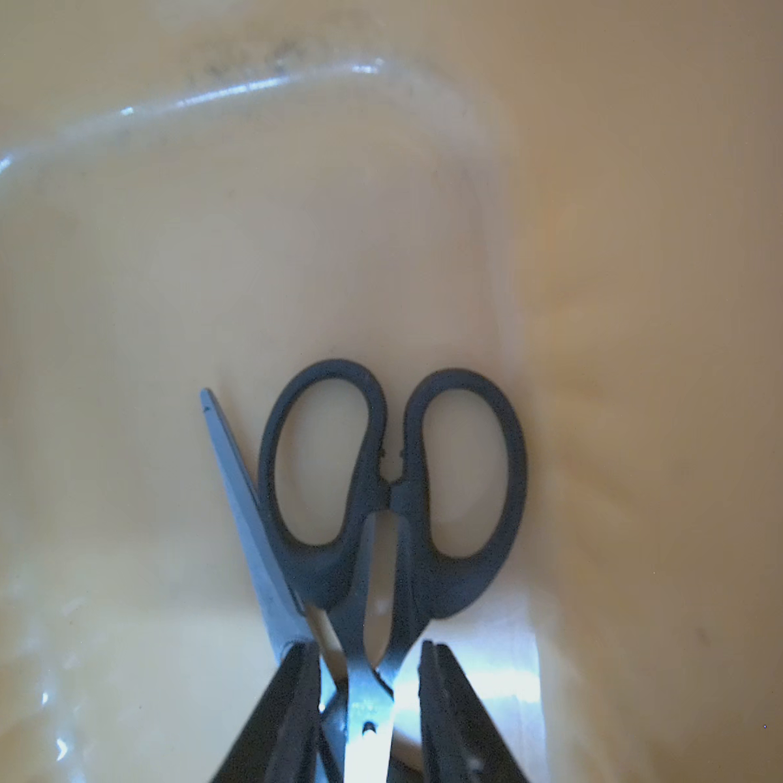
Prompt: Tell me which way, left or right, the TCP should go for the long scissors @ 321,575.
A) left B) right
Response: A) left

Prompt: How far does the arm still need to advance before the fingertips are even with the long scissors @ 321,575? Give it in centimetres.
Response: 1.4 cm

